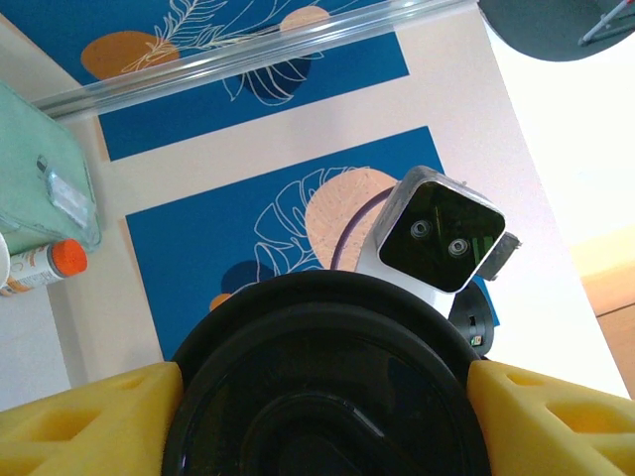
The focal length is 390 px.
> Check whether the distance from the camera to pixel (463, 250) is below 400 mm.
yes
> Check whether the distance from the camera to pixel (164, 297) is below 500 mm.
no
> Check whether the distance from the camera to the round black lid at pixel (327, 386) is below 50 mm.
no
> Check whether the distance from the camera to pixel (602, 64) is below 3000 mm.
yes
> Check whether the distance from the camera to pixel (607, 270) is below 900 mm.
no
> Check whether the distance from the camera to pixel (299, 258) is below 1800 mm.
yes
